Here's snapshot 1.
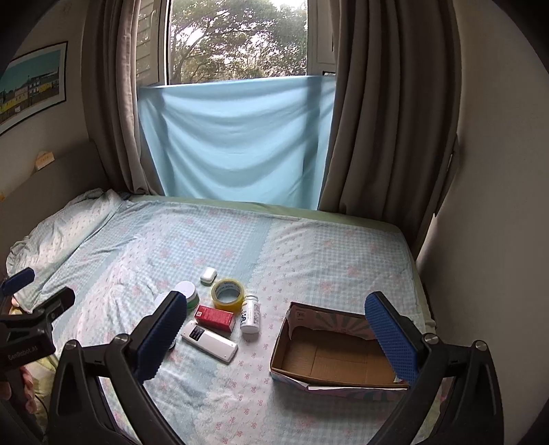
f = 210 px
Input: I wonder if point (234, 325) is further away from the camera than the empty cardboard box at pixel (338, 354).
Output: yes
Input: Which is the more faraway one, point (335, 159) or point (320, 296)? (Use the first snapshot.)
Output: point (335, 159)
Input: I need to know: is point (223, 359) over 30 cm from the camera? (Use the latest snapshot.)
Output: yes
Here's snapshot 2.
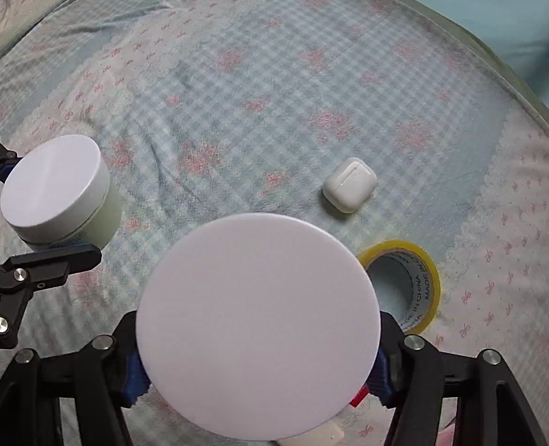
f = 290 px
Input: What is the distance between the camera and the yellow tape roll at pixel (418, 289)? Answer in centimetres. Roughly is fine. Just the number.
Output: 24
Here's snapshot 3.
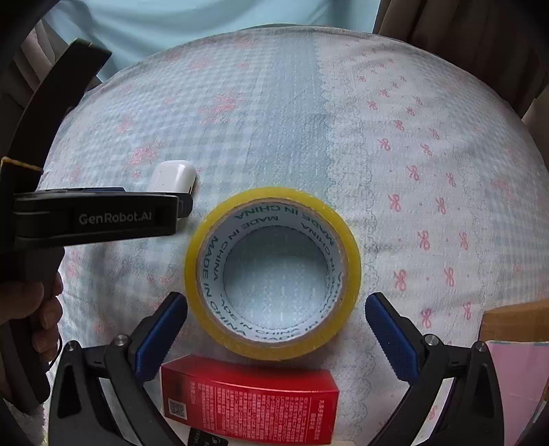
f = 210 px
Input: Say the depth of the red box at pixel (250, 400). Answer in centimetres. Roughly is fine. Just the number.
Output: 8
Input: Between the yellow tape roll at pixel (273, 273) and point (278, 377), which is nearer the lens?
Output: point (278, 377)
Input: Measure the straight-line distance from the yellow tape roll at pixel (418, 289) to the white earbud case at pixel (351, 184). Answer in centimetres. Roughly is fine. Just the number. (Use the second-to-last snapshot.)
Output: 12
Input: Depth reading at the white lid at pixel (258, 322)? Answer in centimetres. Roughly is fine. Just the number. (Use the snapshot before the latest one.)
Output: 7
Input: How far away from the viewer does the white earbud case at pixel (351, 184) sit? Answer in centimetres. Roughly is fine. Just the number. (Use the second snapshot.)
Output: 26
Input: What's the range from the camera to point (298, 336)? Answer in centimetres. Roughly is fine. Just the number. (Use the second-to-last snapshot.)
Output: 7
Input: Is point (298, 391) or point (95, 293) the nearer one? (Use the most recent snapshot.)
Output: point (298, 391)
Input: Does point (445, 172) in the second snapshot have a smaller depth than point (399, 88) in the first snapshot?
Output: yes
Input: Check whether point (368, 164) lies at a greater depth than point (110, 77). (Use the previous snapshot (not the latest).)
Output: no
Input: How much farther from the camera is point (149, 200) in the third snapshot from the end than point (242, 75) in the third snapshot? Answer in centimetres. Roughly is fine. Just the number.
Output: 79
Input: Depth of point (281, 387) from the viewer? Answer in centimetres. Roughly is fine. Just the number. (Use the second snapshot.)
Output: 7
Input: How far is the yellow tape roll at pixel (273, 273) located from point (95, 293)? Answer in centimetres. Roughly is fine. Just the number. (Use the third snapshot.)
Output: 17
